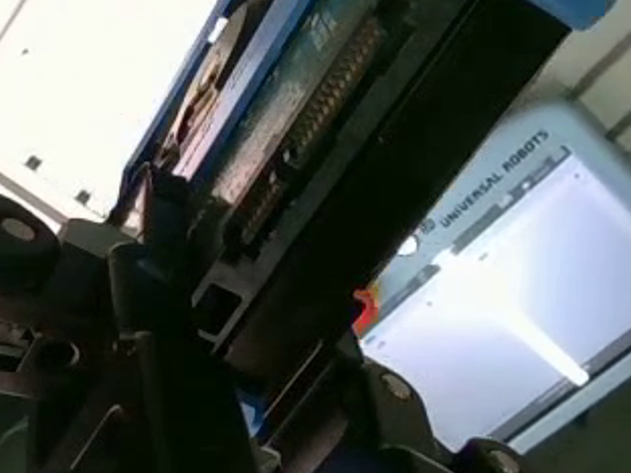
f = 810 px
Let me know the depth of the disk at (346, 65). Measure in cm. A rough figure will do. approximately 12 centimeters
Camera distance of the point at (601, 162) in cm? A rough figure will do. approximately 52 centimeters
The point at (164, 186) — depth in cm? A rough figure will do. approximately 15 centimeters
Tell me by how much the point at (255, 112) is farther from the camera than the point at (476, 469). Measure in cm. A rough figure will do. approximately 3 centimeters
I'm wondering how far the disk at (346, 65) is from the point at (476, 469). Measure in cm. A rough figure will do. approximately 6 centimeters
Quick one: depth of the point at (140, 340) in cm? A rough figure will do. approximately 9 centimeters
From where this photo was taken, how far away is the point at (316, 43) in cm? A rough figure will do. approximately 13 centimeters
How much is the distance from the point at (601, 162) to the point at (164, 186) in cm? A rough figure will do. approximately 42 centimeters
